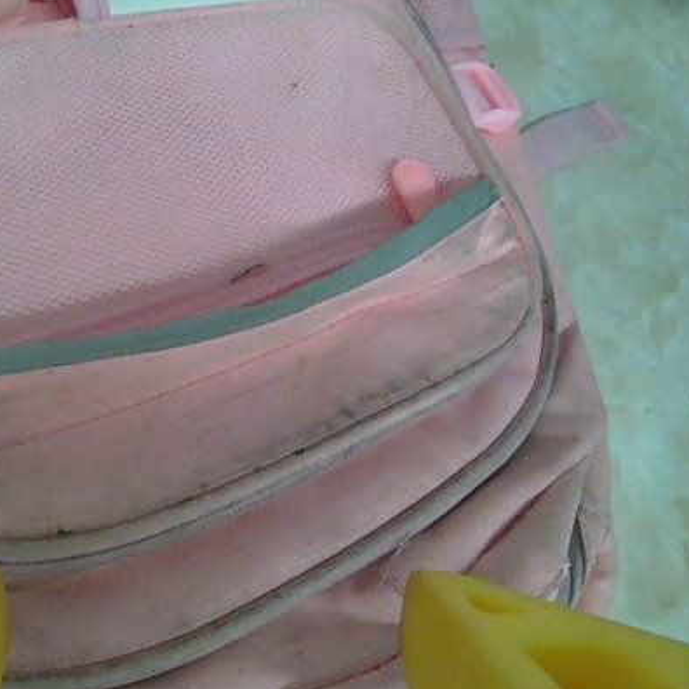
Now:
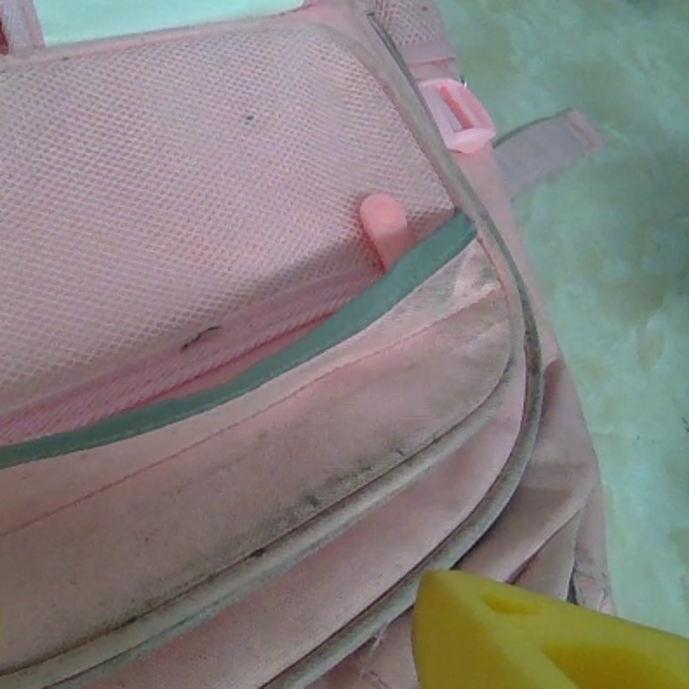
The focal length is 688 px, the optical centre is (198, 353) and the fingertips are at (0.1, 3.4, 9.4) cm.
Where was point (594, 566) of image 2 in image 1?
[598, 506]
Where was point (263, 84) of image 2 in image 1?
[307, 56]
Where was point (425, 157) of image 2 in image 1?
[453, 127]
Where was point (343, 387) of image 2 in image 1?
[375, 323]
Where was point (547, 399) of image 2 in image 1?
[561, 358]
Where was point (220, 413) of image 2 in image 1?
[266, 333]
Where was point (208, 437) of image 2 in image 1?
[254, 358]
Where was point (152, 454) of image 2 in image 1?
[205, 367]
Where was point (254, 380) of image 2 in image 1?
[297, 303]
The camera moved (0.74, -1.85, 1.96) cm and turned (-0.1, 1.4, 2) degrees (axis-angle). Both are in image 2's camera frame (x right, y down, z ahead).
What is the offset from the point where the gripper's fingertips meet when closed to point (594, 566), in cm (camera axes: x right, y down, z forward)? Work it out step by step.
Same point in image 1: (598, 506)
Lens distortion: small
Corrected for the turn = (598, 506) rotated by (0.1, -1.4, -2) degrees = (581, 489)
Disparity in y = 489 - 566 = -77 px
Pixels from centre = 489 - 353 = 136 px
Depth = (focal length * move down - pixels from centre * move ahead) / disparity = (688 * (-1.85) - 136 * 1.96) / (-77) = (-1272.8 - 266.56) / (-77) = -1539.36 / (-77) = 20.0 cm
Right of the camera ~ 11.7 cm
Down from the camera ~ 6.3 cm
Offset = (right, down, depth) - fingertips = (11.7, 6.3, 20.0) - (0.1, 3.4, 9.4) = (11.6, 2.9, 10.6) cm
Is that point where the fingertips would close? no
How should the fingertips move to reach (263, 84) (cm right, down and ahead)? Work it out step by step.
Same point in image 1: (307, 56)
Lens distortion: small
Corrected for the turn = (307, 56) rotated by (0.1, -1.4, -2) degrees = (280, 52)
Disparity in y = 52 - 84 = -32 px
Pixels from centre = 52 - 353 = -301 px
Depth = (focal length * move down - pixels from centre * move ahead) / disparity = (688 * (-1.85) - (-301) * 1.96) / (-32) = (-1272.8 - (-589.96)) / (-32) = -682.84 / (-32) = 21.3 cm
Right of the camera = (x - centre x) * depth / focal length = (263 - 198) * 21.3 / 688 = 2.0 cm
Down from the camera = (y - centre y) * depth / focal length = (84 - 353) * 21.3 / 688 = -8.3 cm
Offset = (right, down, depth) - fingertips = (2.0, -8.3, 21.3) - (0.1, 3.4, 9.4) = (1.9, -11.7, 11.9) cm
Is that point where the fingertips would close? no
